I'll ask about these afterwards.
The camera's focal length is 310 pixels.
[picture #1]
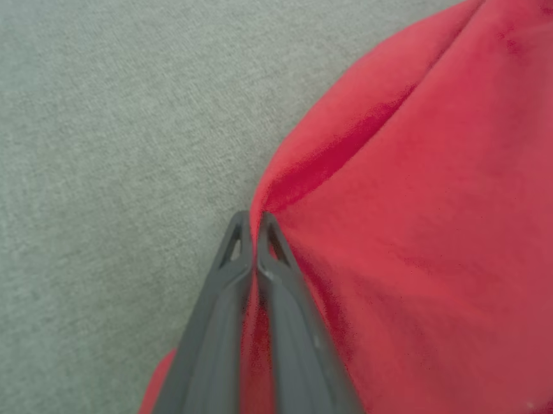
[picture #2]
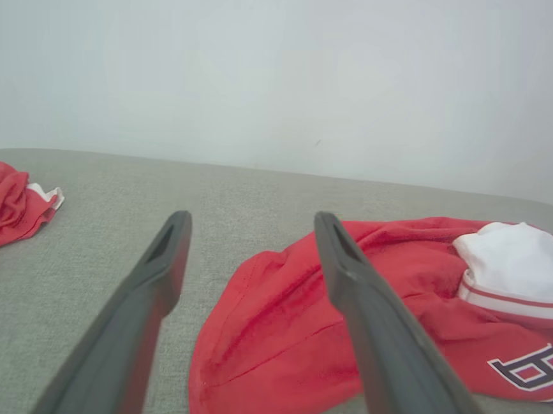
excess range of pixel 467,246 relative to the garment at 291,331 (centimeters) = 8.7
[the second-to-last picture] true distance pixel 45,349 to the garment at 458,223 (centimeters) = 14.7
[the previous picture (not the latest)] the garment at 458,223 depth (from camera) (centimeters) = 11.7
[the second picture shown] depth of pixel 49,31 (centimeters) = 47.9
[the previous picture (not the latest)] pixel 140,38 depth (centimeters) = 15.2
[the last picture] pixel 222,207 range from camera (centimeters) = 35.1
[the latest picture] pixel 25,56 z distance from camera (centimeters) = 48.7
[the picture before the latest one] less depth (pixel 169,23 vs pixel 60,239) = pixel 60,239
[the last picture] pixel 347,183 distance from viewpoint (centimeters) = 48.7
